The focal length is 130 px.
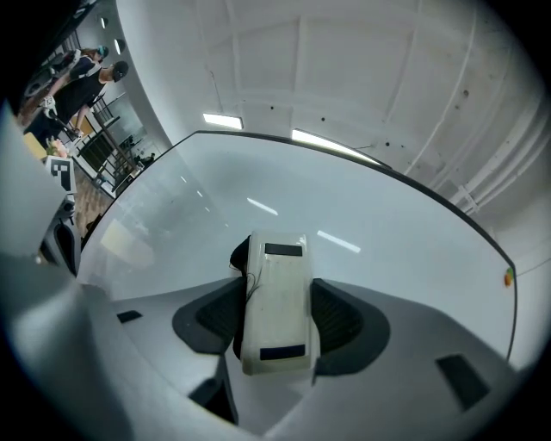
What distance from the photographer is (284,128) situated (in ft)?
7.542

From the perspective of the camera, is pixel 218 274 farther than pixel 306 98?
No

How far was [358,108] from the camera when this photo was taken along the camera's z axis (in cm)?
129.8

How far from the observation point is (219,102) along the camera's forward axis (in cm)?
217.7

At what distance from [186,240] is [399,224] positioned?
28.3cm

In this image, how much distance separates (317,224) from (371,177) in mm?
132

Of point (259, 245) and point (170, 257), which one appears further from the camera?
point (170, 257)

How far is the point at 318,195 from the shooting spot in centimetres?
17.2

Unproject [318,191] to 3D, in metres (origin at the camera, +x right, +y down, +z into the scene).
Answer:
(0.057, -0.035, 0.176)

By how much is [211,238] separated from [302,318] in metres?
0.135

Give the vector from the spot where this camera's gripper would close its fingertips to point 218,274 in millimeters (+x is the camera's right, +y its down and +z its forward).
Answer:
(-58, 10, 21)

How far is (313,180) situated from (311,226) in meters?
0.080

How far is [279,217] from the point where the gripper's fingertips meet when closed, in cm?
7.4

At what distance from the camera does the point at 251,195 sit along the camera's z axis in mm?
187

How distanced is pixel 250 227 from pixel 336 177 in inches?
5.85

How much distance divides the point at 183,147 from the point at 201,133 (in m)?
0.111

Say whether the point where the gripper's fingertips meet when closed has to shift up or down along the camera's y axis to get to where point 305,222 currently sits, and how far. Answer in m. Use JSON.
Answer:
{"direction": "up", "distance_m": 0.046}

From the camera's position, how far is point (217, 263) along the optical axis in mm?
134

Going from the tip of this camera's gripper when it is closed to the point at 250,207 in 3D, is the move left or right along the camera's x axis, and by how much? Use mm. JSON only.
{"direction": "left", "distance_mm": 30}

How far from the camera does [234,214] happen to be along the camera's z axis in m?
0.171

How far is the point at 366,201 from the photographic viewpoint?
6.14 inches

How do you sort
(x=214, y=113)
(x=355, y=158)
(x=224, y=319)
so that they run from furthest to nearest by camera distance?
(x=214, y=113)
(x=355, y=158)
(x=224, y=319)

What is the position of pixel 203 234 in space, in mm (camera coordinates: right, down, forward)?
(-99, 25, 159)

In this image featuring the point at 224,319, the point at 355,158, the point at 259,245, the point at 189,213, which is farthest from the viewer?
the point at 355,158

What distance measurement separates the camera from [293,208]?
6.51 inches

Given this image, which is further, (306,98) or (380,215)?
(306,98)

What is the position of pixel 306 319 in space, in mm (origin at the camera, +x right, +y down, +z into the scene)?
(21, 75, 78)
